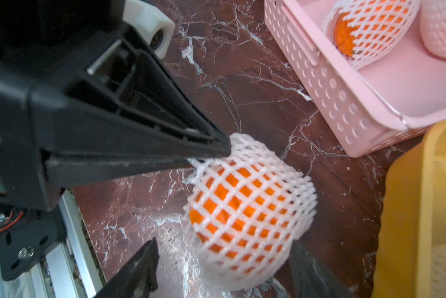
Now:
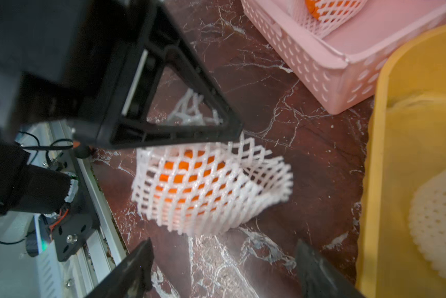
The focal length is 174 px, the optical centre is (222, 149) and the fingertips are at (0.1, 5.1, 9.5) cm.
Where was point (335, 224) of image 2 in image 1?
[347, 274]
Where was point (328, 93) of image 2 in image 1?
[356, 138]
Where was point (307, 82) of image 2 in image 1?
[330, 118]
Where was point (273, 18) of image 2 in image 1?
[319, 48]
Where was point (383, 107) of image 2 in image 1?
[431, 171]
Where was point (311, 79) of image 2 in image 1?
[337, 117]
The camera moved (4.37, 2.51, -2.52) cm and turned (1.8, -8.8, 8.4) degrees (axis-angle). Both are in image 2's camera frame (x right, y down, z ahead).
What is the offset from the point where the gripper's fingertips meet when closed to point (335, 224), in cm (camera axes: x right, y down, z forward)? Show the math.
Match in image 1: (347, 274)
Lens distortion: small
Without the rotation = (347, 274) rotated by (-1.8, 8.8, -8.4) degrees = (419, 277)
Parallax in x = 419 - 335 = 84 px
Pixels from centre = 419 - 222 = 197 px
Depth = (focal length × move right - pixels from centre × move ahead) / parallax = (174 × 4.37 - 197 × (-2.52)) / 84 = (760.38 - (-496.44)) / 84 = 1256.82 / 84 = 15.0 cm
Right of the camera ≈ 9.8 cm
Down from the camera ≈ 6.0 cm
Offset = (right, down, depth) - fingertips = (9.8, 6.0, 15.0) - (0.1, 5.1, 9.5) = (9.7, 0.9, 5.5) cm
Between the fingers? no
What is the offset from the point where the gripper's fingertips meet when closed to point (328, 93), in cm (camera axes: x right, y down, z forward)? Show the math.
Match in image 1: (356, 138)
Lens distortion: small
Without the rotation = (356, 138) rotated by (-1.8, 8.8, -8.4) degrees = (401, 118)
Parallax in x = 401 - 328 = 73 px
Pixels from centre = 401 - 222 = 179 px
Depth = (focal length × move right - pixels from centre × move ahead) / parallax = (174 × 4.37 - 179 × (-2.52)) / 73 = (760.38 - (-451.08)) / 73 = 1211.46 / 73 = 16.6 cm
Right of the camera ≈ 10.1 cm
Down from the camera ≈ -5.0 cm
Offset = (right, down, depth) - fingertips = (10.1, -5.0, 16.6) - (0.1, 5.1, 9.5) = (10.0, -10.1, 7.1) cm
Between the fingers? no
